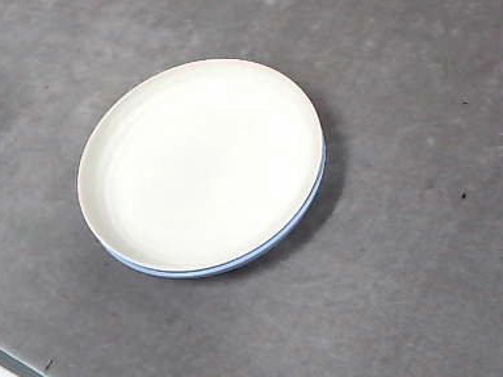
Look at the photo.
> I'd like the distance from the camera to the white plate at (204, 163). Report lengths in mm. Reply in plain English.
The distance between the lens and the white plate at (204, 163) is 500 millimetres.
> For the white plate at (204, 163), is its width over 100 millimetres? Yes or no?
yes
